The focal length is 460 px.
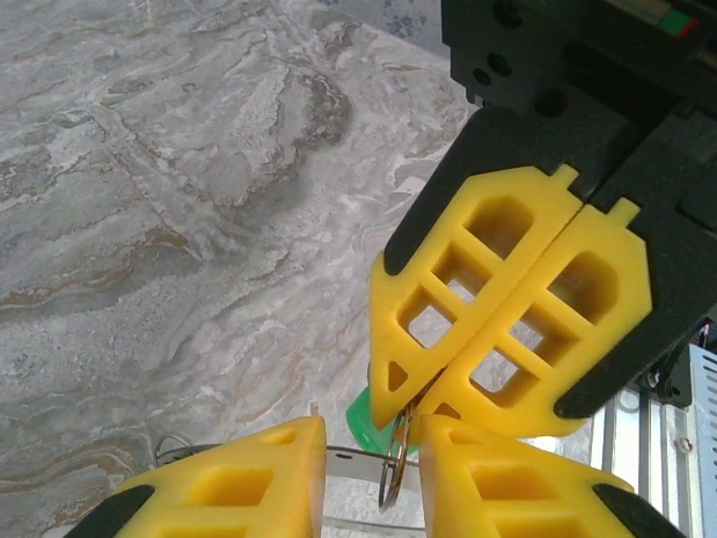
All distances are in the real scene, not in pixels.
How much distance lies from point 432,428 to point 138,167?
36.9 centimetres

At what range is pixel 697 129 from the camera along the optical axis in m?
0.072

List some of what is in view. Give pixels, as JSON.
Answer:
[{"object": "keyring", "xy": [393, 469]}]

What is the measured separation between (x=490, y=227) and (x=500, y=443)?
42 millimetres

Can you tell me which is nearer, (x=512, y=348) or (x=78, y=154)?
(x=512, y=348)

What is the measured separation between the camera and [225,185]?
0.384 metres

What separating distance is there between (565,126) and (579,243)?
0.069ft

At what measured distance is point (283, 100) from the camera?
1.496 feet

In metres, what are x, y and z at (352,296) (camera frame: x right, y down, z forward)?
(-0.004, 0.022, 0.355)

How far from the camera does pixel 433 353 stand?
91 mm

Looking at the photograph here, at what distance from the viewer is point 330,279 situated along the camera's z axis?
1.178ft

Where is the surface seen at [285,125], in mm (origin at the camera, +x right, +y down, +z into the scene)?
(-70, -138, 438)

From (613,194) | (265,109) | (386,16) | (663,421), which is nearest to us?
(613,194)

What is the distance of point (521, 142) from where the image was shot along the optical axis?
8.2 centimetres

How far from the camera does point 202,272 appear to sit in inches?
13.30

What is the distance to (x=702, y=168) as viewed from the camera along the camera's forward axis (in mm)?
71

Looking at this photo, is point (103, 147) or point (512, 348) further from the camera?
point (103, 147)

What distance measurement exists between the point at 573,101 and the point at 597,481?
6.3 centimetres
